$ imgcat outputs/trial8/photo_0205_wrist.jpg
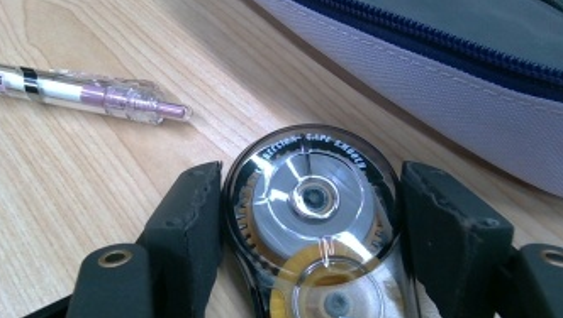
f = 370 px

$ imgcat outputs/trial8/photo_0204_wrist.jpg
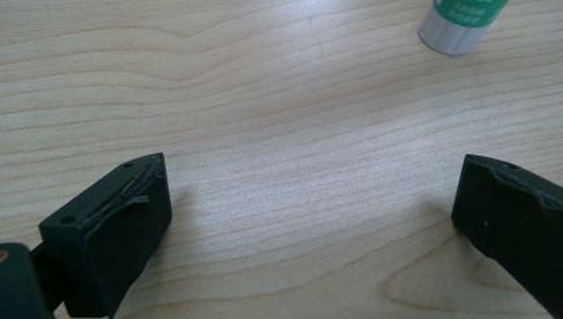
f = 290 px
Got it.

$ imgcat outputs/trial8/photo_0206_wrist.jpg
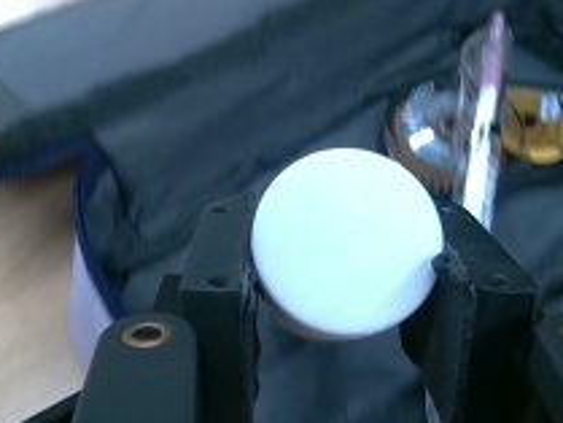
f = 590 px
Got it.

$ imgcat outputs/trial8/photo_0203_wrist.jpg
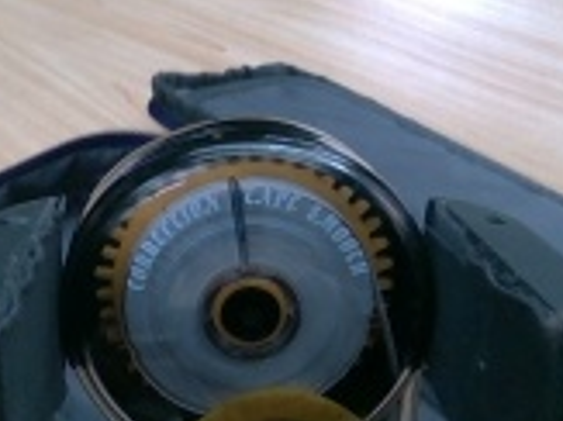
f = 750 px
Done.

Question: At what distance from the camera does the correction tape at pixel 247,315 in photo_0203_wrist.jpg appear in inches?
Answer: 3.6 in

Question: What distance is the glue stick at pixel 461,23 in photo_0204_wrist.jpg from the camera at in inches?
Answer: 4.3 in

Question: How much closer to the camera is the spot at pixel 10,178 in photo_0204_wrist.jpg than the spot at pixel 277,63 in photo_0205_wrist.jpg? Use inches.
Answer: 1.7 in

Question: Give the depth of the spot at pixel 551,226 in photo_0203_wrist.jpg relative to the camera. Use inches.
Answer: 10.6 in

